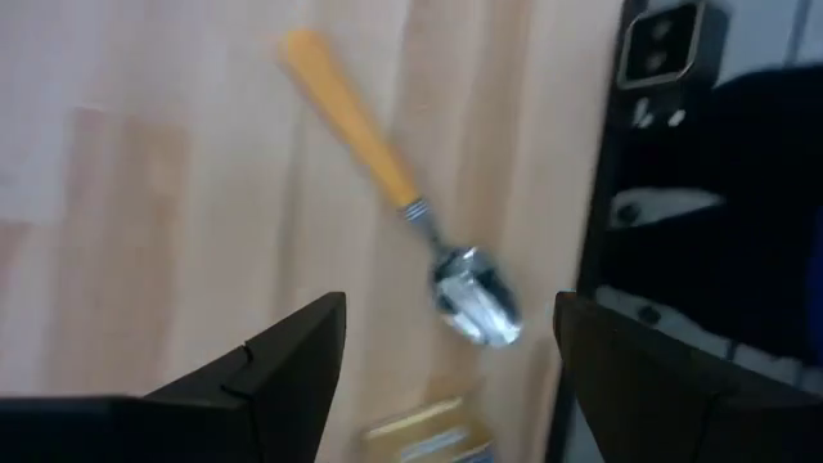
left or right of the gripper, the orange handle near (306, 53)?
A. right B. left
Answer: B. left
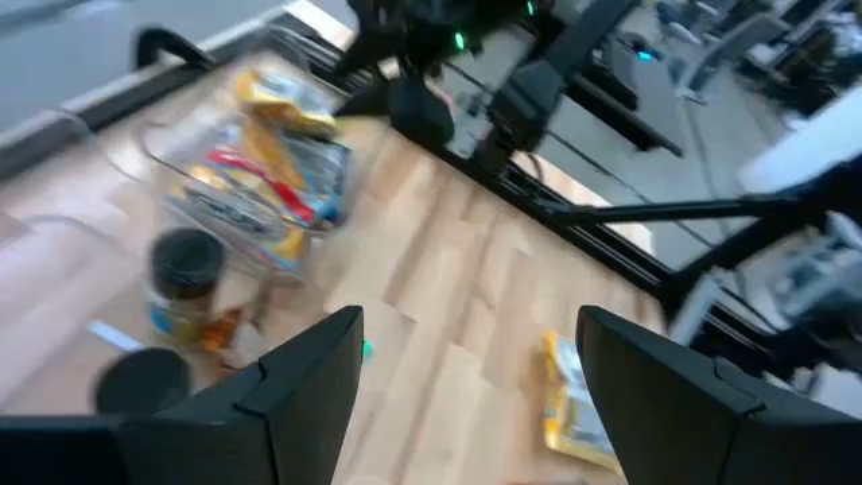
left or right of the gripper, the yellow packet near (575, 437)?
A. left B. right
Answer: B. right
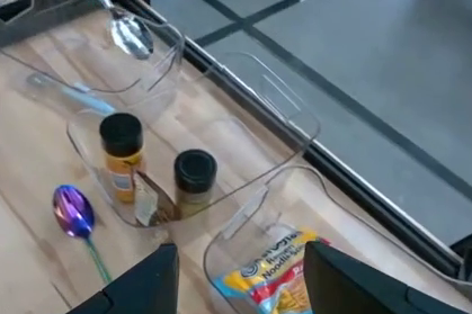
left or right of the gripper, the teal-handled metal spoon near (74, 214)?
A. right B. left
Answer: B. left
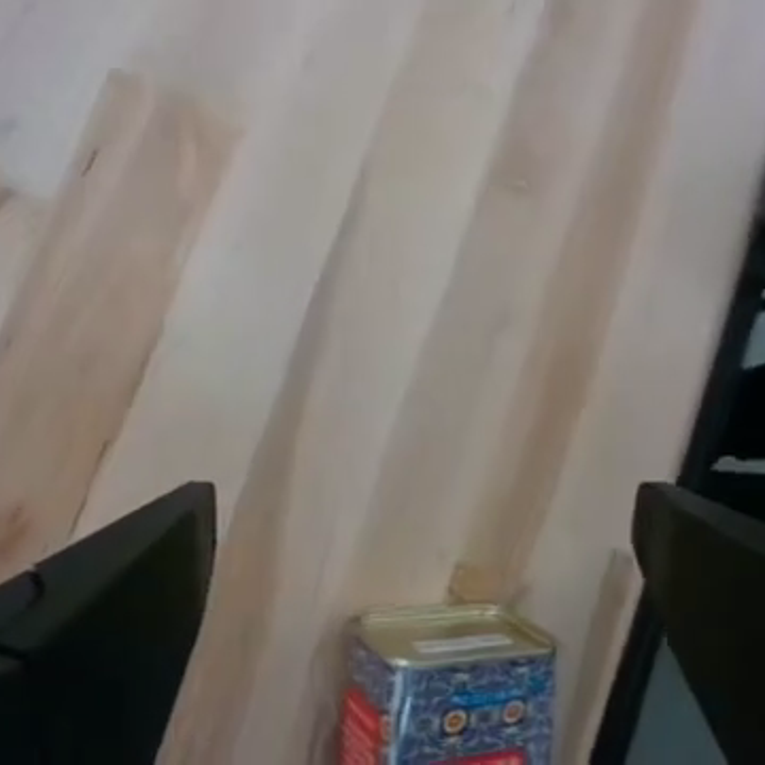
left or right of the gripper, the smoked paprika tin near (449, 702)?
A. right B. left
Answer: A. right
